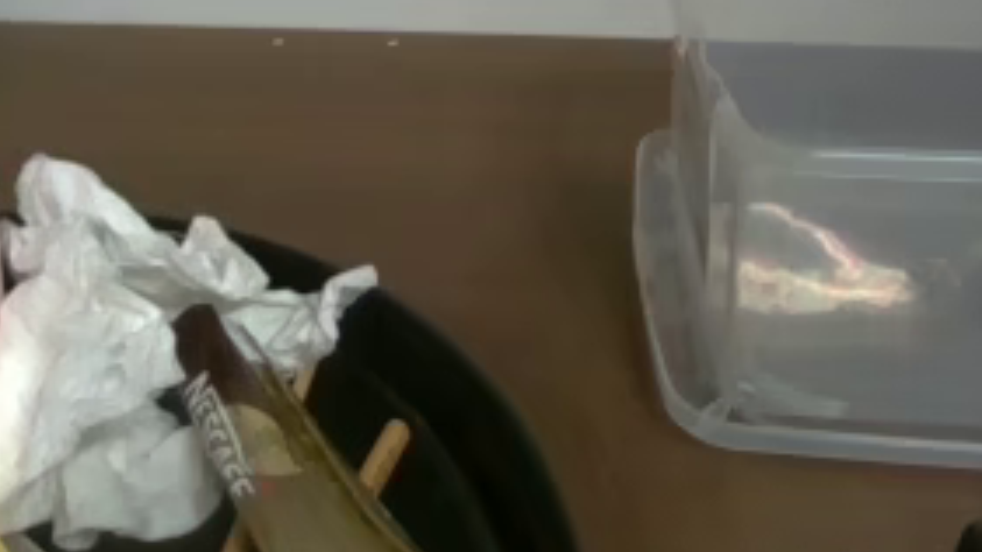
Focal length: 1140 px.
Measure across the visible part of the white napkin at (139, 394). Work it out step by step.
Physical span ≈ 11.2 cm
Endpoints: (86, 545), (201, 219)
Apparent span = √((201 − 86)² + (545 − 219)²) = 346 px
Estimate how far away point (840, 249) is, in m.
0.31
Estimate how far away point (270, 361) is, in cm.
34.1
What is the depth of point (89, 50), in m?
0.62
